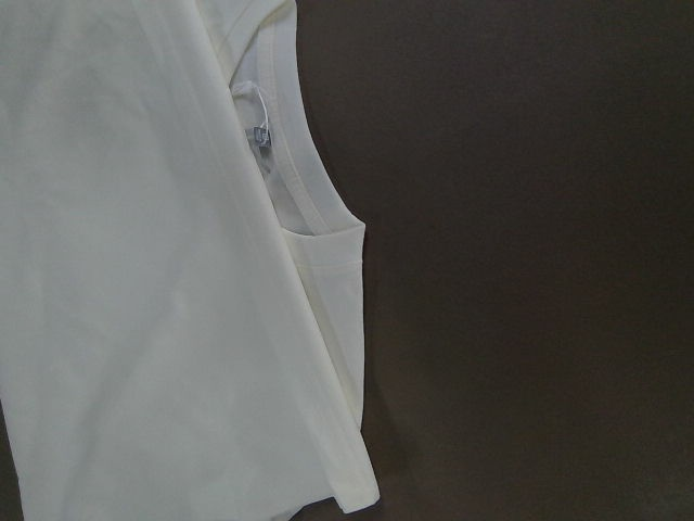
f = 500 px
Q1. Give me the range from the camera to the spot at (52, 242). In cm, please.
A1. Roughly 40.2 centimeters.

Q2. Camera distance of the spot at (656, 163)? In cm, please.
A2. Roughly 27.0 centimeters.

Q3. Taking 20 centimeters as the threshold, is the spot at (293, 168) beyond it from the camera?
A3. Yes.

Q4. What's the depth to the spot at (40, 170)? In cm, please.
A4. Roughly 40.9 centimeters.

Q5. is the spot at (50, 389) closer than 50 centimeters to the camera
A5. Yes.

